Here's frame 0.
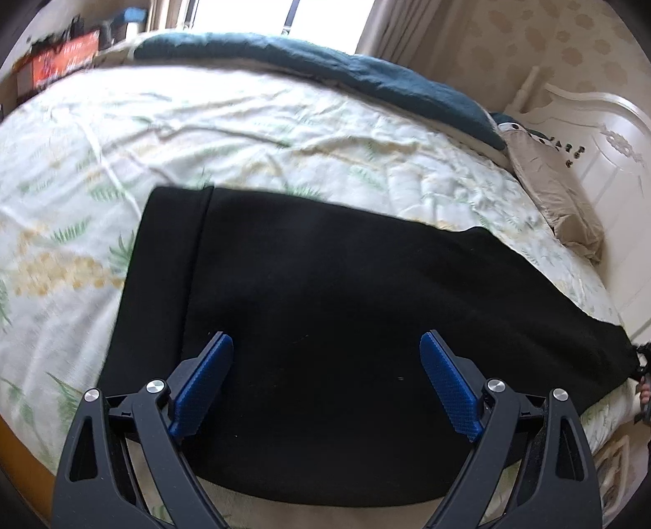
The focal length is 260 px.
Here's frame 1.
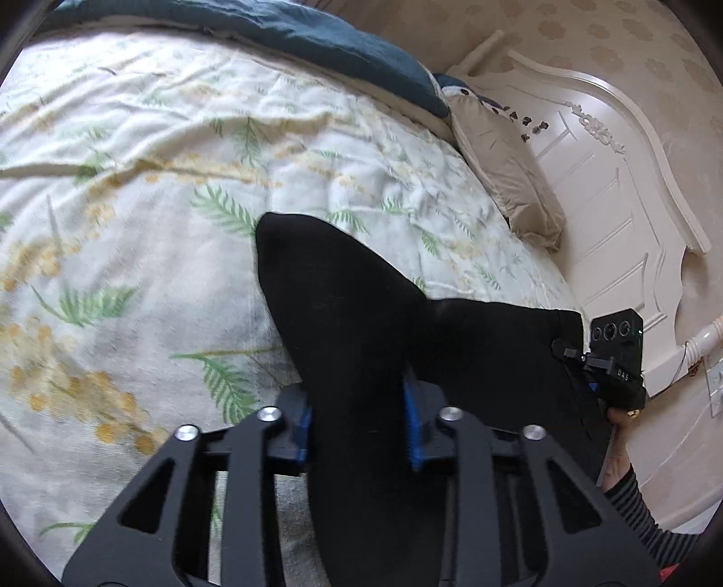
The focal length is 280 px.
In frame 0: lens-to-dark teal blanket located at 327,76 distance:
55.4 cm.
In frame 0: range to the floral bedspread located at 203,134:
24.3 cm.
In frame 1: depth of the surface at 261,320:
13.0 cm.
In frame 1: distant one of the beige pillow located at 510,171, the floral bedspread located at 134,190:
The beige pillow.
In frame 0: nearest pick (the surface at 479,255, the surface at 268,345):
The surface at 268,345.
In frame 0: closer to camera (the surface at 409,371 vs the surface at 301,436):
The surface at 301,436.
